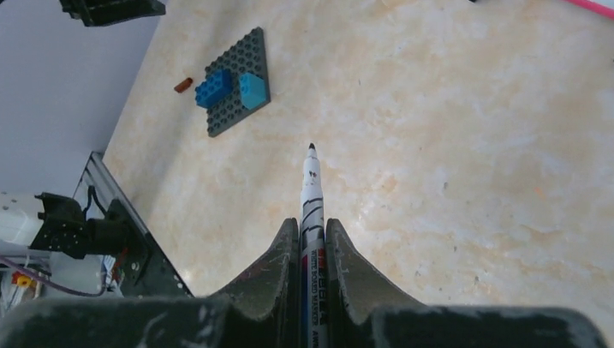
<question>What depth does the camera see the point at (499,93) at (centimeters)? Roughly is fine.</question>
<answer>Around 31 cm</answer>
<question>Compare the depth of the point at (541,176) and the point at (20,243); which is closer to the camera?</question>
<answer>The point at (541,176)</answer>
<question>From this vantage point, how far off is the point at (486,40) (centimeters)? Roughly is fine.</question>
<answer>Around 33 cm</answer>
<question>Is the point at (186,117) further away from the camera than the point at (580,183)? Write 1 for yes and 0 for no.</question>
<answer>1</answer>
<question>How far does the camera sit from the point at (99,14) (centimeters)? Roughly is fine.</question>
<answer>Around 42 cm</answer>
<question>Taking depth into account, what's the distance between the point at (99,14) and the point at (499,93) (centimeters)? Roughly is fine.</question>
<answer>Around 43 cm</answer>
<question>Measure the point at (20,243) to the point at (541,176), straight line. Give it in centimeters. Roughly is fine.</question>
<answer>Around 67 cm</answer>
